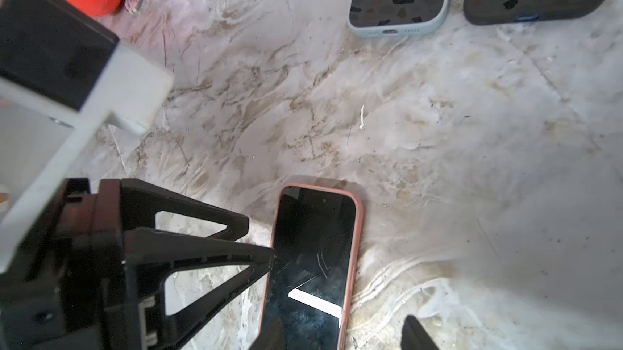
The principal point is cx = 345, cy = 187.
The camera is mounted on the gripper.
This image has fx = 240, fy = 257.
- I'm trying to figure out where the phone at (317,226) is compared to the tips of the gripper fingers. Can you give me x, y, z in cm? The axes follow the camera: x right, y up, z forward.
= (-1.9, 2.4, 9.6)
